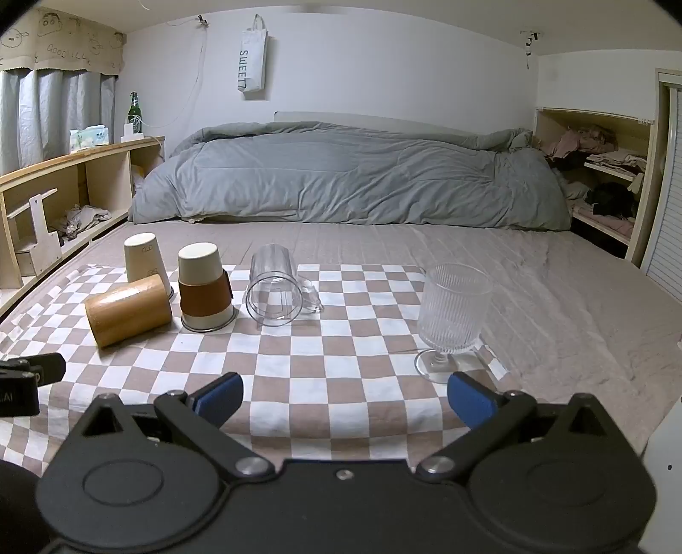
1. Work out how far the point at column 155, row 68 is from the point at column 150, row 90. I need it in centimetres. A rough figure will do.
11 centimetres
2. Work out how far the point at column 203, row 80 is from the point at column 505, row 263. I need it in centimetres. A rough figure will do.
146 centimetres
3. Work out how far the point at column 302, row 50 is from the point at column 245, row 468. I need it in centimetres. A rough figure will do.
156 centimetres
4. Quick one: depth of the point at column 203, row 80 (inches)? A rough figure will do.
43 inches
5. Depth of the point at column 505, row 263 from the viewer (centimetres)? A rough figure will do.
87 centimetres
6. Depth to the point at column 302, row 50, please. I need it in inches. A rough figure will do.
43 inches
